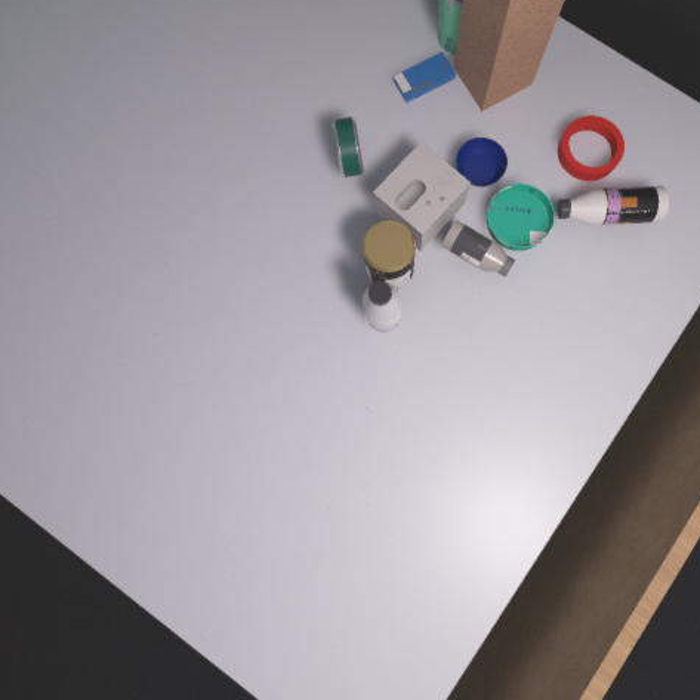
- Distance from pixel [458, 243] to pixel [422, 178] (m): 0.11
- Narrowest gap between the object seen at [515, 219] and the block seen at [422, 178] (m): 0.04
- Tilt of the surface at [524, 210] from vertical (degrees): 90
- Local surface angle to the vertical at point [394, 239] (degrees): 90
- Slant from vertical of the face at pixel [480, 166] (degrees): 90
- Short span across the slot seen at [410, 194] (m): 0.03
